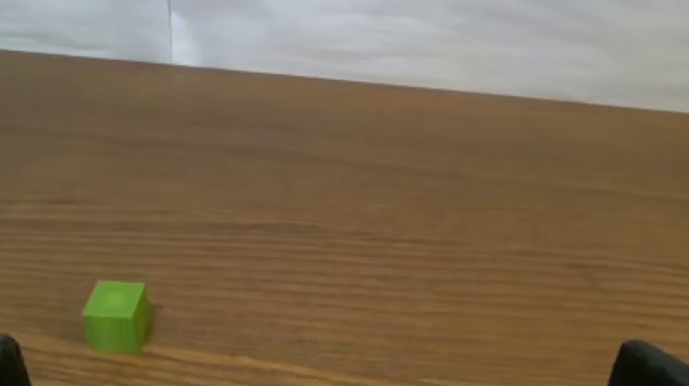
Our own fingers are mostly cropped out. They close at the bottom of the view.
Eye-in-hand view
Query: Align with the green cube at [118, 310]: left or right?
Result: left
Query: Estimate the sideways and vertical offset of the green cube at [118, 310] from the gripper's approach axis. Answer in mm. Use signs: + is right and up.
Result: (-105, -128)
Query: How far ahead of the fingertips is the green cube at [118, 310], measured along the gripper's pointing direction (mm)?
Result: 167
